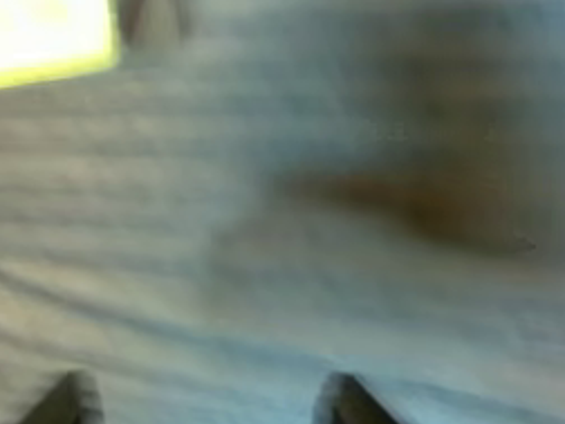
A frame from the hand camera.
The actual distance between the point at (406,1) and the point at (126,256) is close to 6.9 cm.
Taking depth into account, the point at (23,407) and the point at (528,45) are 11.9 cm apart.
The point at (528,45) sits 11.6 cm from the camera.
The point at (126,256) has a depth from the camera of 13.8 cm.
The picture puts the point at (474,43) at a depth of 11.8 cm.
